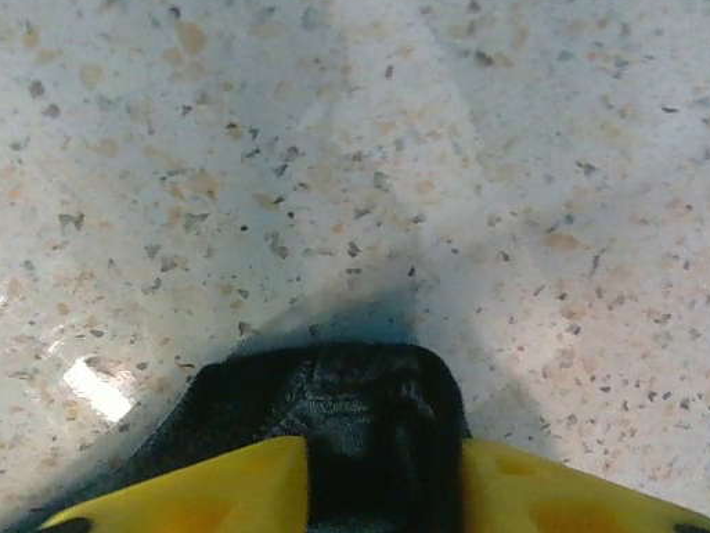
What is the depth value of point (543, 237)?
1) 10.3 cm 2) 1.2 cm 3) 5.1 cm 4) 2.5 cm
1
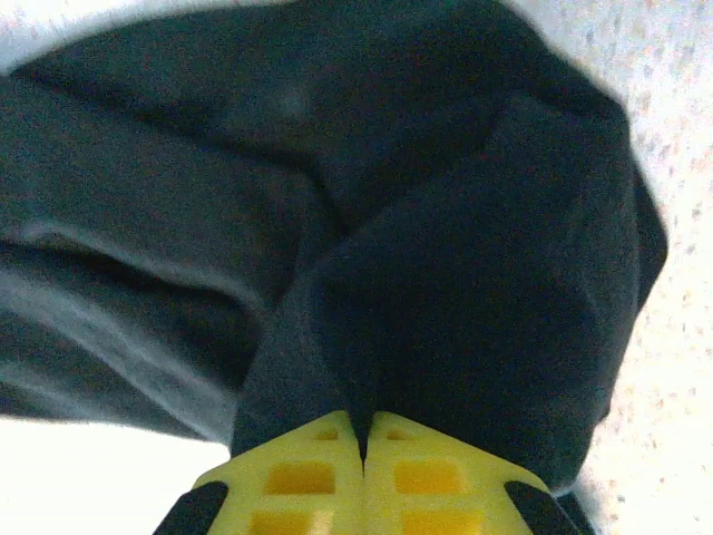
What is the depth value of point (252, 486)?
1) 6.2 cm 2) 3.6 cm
1
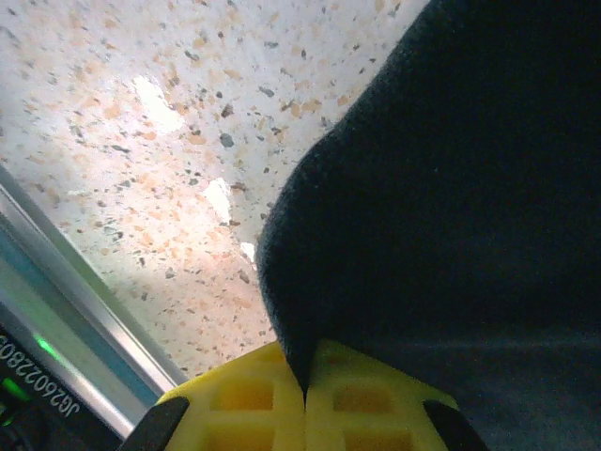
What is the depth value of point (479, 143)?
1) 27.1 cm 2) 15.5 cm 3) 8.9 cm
3
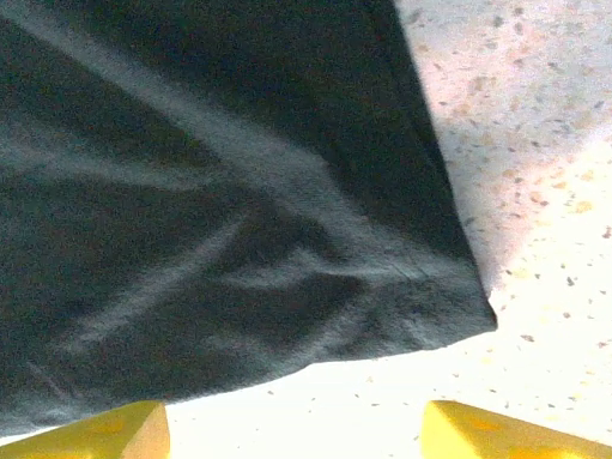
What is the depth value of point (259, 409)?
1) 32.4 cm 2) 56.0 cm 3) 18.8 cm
3
